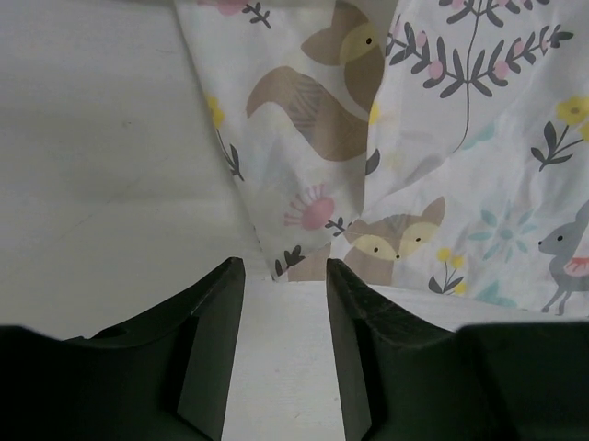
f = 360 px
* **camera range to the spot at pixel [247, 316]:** 8 inches
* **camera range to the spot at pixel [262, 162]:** 7 inches
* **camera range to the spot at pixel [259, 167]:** 7 inches
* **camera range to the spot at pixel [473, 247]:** 8 inches
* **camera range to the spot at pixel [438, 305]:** 9 inches
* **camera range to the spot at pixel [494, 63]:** 6 inches
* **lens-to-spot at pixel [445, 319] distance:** 9 inches
